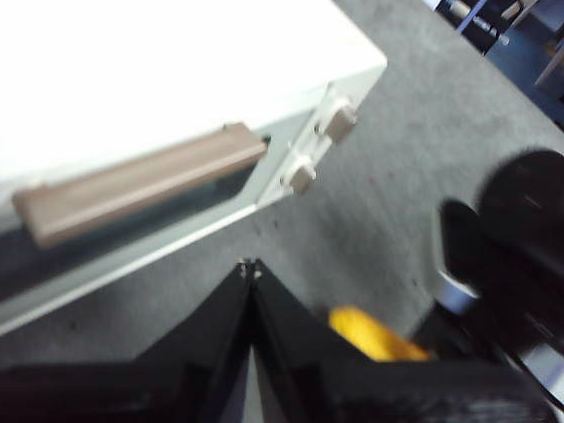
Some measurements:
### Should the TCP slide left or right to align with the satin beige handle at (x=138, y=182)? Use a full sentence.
In this image, the satin beige handle at (x=138, y=182) sits on the gripper's left.

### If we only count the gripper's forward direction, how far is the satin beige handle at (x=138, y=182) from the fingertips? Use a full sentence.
Ignoring sideways offset, the satin beige handle at (x=138, y=182) is ahead of the fingertips along the tool axis by 0.105 m.

